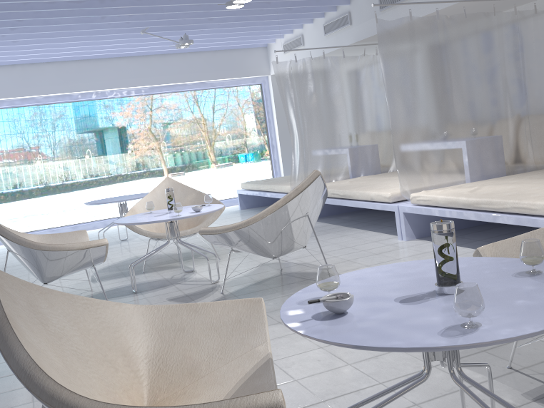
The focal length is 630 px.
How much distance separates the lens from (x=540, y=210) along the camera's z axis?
3.81 meters

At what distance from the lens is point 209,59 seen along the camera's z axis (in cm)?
975

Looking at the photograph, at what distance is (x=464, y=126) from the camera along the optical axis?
5498mm

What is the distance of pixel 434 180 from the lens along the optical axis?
17.8 feet

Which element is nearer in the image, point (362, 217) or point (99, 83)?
point (362, 217)

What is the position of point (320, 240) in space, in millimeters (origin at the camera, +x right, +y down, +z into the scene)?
(455, 333, 5879)

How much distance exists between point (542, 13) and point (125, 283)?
14.6 ft

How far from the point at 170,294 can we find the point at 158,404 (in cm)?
263

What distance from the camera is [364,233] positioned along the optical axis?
19.4 ft

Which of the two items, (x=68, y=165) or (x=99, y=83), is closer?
(x=99, y=83)

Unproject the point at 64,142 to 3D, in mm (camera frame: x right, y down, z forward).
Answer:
(-3490, -1044, 10759)

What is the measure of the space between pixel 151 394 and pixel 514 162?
15.4ft

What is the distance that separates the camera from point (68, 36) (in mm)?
7330

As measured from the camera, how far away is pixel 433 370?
99.4 inches

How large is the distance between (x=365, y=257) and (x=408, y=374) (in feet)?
7.71

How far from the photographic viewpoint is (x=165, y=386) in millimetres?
1962

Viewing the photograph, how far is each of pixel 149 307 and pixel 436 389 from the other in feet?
3.58

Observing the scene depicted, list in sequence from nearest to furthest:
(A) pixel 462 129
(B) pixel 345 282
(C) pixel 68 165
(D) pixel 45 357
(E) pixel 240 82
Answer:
1. (D) pixel 45 357
2. (B) pixel 345 282
3. (A) pixel 462 129
4. (E) pixel 240 82
5. (C) pixel 68 165

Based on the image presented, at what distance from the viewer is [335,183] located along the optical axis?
6931 millimetres

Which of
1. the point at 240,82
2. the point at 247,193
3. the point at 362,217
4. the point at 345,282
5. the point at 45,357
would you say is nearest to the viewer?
the point at 45,357

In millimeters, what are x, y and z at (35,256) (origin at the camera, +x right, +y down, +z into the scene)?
(-1543, 340, 4209)

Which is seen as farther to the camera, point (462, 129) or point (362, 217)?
point (362, 217)

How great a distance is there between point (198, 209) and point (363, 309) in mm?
3071
